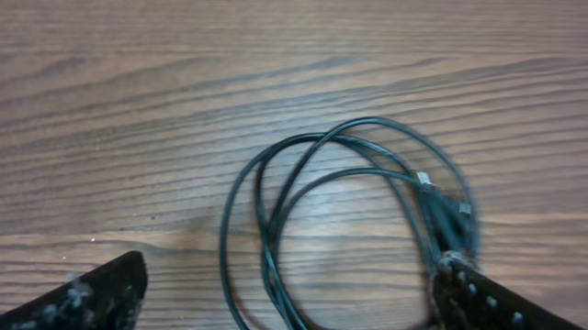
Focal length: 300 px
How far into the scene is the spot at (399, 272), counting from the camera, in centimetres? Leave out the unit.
19.9

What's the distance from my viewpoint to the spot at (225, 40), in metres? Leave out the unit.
0.212

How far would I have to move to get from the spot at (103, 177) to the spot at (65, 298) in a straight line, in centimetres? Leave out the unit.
15.1

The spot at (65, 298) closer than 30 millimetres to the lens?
no

